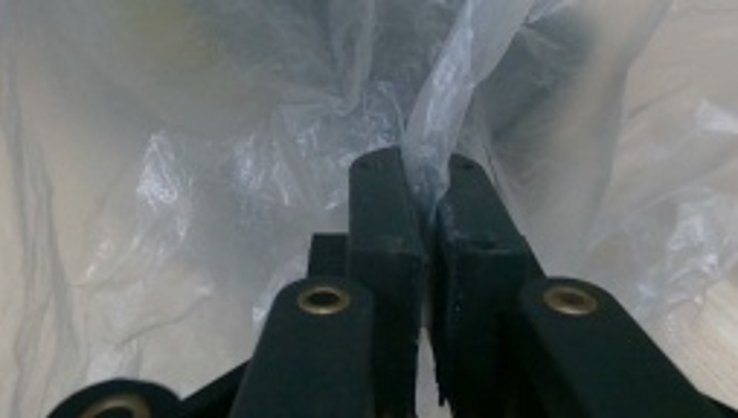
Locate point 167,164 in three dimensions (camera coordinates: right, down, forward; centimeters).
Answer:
(-6.4, -1.4, 19.8)

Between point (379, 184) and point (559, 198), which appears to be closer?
point (379, 184)

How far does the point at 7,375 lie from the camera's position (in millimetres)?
186

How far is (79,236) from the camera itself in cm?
19.9

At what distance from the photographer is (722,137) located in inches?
7.43

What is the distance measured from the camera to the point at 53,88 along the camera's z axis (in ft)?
0.695

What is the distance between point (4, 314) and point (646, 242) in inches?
7.54

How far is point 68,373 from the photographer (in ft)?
0.610

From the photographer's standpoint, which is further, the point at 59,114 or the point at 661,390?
the point at 59,114

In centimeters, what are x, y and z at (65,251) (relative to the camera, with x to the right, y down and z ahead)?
(-9.6, 1.3, 19.8)

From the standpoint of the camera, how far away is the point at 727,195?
187 millimetres

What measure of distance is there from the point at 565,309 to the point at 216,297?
13.1cm

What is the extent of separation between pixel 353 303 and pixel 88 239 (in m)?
0.152

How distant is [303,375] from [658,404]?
0.106 ft

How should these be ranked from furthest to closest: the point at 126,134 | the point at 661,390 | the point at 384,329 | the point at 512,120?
the point at 126,134 → the point at 512,120 → the point at 384,329 → the point at 661,390

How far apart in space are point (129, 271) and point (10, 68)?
0.091 metres

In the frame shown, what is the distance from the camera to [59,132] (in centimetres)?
20.9

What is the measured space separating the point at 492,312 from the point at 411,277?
11mm

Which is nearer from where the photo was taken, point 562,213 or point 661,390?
point 661,390

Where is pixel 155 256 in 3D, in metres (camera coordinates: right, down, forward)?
(-0.065, 0.014, 0.192)

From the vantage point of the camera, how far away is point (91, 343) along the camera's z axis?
7.39 inches

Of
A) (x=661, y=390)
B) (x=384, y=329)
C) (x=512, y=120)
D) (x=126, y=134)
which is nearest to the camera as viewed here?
(x=661, y=390)

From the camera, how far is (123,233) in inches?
7.73
